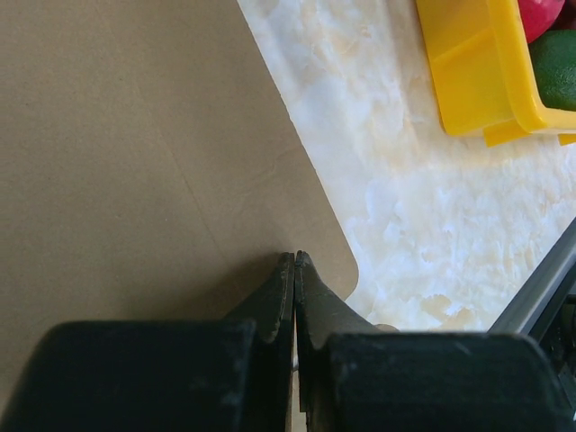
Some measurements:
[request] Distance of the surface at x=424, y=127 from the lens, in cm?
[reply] Around 23.4 cm.
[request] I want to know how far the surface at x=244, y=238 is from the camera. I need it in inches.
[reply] Depth: 5.8 in.
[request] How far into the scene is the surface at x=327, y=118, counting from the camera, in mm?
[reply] It's roughly 185 mm from the lens.
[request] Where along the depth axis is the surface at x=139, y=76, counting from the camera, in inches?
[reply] I'd estimate 5.2 in.
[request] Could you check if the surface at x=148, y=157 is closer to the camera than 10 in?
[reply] Yes
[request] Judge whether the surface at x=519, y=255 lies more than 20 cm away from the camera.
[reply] Yes
